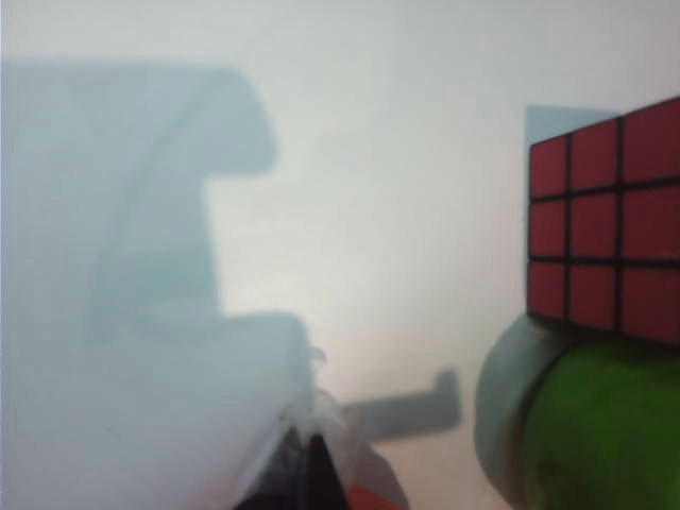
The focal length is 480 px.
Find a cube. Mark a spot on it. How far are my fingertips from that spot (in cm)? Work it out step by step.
Where the fingertips would meet: at (301, 449), depth ≈ 9.5 cm
Cube: at (593, 211), depth ≈ 13.2 cm
Ahead = object depth − fingertip depth = 13.2 − 9.5 = 3.7 cm
Right of the fingertips ≈ 7.6 cm
Down from the fingertips ≈ -5.0 cm
Distance = √(ahead² + right² + down²) = √(3.7² + 7.6² + (-5.0)²) = 9.8 cm
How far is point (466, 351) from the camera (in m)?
0.155
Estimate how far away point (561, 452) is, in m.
0.122
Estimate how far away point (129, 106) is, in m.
0.127
